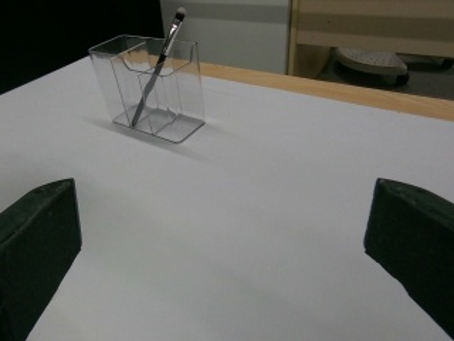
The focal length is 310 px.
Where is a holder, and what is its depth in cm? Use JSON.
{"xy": [118, 60], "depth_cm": 34.5}
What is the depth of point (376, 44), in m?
1.26
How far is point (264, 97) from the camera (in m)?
0.44
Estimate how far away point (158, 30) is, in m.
1.63
